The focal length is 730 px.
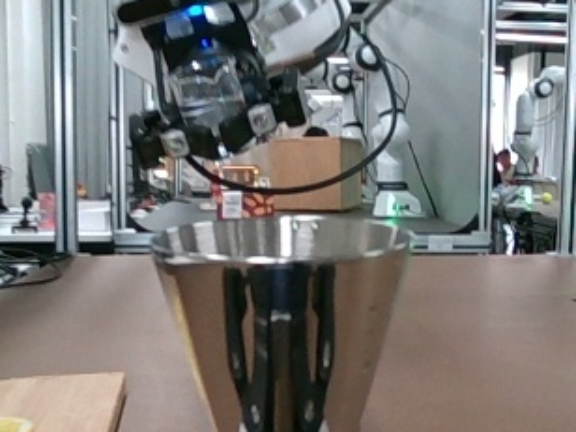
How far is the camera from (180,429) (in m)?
0.568

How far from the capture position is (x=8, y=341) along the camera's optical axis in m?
0.866

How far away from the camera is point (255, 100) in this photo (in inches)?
21.87

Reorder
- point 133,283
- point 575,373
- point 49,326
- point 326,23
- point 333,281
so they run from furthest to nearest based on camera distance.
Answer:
point 133,283, point 49,326, point 575,373, point 326,23, point 333,281

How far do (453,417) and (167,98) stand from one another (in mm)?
347

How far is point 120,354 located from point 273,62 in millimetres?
385

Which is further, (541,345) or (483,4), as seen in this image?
(483,4)

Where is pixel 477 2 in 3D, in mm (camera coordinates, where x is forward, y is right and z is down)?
(2367, 626, -700)

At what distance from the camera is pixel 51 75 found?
5.282 feet

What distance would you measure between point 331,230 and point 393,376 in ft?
1.951

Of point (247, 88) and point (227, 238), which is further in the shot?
point (247, 88)

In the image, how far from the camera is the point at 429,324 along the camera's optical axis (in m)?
0.959

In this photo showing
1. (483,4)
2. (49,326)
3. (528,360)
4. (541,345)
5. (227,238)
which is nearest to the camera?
(227,238)

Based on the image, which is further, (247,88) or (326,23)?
(326,23)

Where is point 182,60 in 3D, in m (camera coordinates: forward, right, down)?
(0.543, -0.077, -0.114)

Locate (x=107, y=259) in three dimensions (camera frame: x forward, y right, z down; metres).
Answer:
(1.616, -0.393, 0.096)

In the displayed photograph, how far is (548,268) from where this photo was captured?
60.03 inches

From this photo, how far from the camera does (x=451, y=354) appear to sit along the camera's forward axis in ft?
2.621

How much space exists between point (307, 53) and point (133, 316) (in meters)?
0.535

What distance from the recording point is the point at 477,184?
2.362 meters

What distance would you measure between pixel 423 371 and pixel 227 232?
620 mm

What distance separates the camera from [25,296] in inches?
46.09

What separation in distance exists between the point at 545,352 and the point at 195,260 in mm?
769
